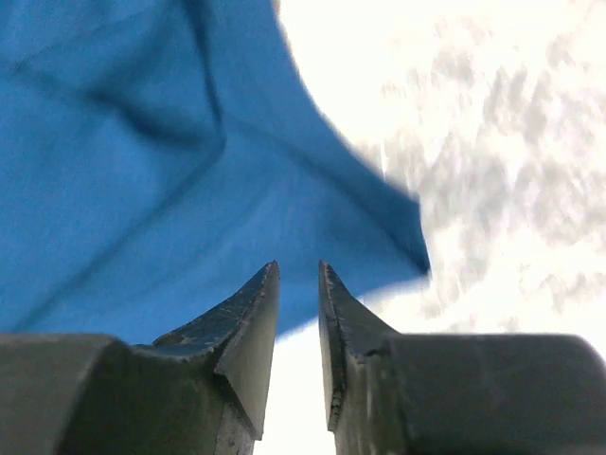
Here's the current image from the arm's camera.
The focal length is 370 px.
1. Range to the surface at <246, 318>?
approximately 9.3 cm
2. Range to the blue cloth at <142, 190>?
approximately 17.7 cm
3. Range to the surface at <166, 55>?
approximately 15.4 cm
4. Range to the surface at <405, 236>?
approximately 20.7 cm
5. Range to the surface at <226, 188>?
approximately 18.2 cm
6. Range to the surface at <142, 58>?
approximately 15.3 cm
